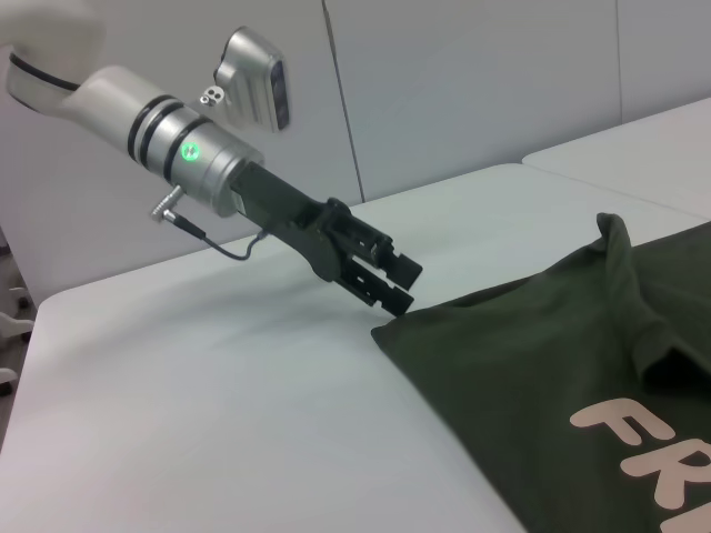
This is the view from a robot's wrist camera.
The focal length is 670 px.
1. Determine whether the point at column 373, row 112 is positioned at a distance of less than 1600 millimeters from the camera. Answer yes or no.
Yes
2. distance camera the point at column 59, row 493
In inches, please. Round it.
16 inches
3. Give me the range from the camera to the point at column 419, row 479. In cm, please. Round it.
36 centimeters
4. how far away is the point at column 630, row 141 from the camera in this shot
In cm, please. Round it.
84 centimeters
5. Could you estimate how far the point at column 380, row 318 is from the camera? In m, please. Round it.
0.55 meters
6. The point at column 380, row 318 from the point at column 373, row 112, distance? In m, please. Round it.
0.36 meters
